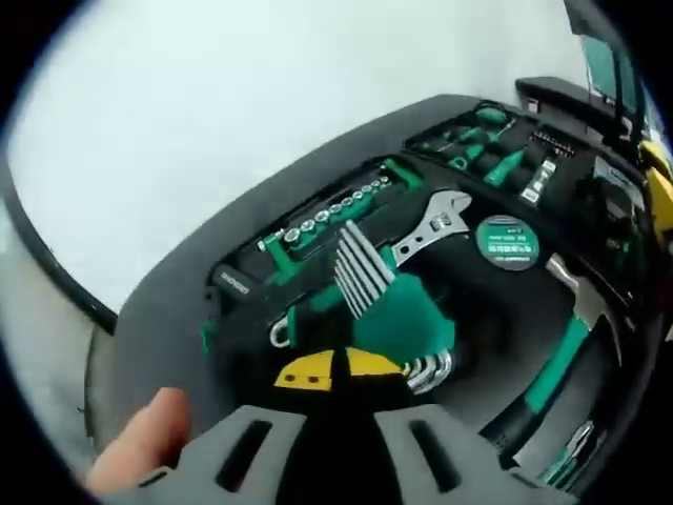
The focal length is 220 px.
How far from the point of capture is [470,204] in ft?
0.54

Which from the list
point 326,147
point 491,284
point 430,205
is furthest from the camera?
point 326,147

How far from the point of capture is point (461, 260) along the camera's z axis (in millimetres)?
137

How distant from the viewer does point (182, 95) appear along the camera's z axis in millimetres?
251

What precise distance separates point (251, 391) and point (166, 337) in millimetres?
210

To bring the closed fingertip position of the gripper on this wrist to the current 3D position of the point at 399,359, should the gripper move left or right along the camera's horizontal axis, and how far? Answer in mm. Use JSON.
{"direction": "right", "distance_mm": 33}

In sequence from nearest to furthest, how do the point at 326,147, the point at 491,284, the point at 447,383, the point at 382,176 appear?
the point at 447,383 → the point at 491,284 → the point at 382,176 → the point at 326,147

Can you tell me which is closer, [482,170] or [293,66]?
[482,170]

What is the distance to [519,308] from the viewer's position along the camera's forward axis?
100mm

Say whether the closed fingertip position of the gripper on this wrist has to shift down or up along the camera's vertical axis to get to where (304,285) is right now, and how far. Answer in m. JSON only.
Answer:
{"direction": "up", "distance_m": 0.025}

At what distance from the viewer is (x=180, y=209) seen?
0.38 metres

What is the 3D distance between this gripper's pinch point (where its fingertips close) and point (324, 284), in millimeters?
48

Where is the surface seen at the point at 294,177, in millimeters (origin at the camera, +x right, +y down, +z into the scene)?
(-80, -132, 369)

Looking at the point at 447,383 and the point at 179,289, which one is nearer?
the point at 447,383

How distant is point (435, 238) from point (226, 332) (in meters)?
0.19

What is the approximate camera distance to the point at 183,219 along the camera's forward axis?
1.286 feet

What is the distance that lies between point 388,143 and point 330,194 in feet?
0.49

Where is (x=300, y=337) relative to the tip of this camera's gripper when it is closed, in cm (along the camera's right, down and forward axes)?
(-2.5, 0.6, 1.6)

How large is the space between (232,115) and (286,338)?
40.9 centimetres

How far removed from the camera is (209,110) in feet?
0.99

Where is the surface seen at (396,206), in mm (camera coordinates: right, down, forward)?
(50, -41, 194)

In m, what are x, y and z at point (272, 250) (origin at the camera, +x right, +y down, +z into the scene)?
(-0.067, -0.002, 0.212)

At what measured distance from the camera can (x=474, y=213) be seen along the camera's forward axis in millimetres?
157

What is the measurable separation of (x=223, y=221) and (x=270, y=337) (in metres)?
0.30

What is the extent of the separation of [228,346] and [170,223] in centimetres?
38.5

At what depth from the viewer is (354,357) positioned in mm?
94

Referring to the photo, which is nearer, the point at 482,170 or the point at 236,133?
the point at 482,170
